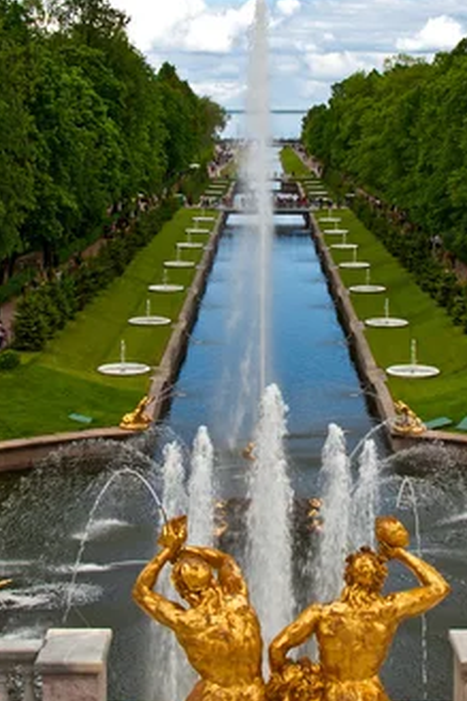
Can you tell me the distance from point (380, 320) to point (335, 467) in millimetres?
23083

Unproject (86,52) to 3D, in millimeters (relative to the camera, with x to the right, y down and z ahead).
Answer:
(-8788, -17808, 78491)

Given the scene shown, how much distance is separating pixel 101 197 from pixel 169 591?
4650 centimetres

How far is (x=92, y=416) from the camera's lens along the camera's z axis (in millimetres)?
37766

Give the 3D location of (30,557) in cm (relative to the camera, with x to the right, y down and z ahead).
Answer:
(-401, 409, 2665)

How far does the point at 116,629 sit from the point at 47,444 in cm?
1227

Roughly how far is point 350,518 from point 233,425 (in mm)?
9279

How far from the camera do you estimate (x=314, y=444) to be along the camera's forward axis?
36.1m

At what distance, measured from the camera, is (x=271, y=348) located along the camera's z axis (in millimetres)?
51146

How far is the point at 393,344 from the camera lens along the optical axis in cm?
5012

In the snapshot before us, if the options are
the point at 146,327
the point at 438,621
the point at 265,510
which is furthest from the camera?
the point at 146,327

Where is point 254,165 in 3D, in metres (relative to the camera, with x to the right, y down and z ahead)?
(1.17, -10.25, 72.79)

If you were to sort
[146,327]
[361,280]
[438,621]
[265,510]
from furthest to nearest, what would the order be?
1. [361,280]
2. [146,327]
3. [265,510]
4. [438,621]

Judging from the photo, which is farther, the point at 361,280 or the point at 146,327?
the point at 361,280

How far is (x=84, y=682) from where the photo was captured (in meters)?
12.0

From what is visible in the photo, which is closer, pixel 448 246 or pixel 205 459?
pixel 205 459

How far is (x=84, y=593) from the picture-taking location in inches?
966

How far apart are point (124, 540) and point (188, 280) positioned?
139 feet

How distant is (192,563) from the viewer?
38.5 ft

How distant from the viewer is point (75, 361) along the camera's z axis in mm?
45301

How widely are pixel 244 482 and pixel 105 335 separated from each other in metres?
20.1

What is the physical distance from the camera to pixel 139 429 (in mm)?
36550

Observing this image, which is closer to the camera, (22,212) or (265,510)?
(265,510)
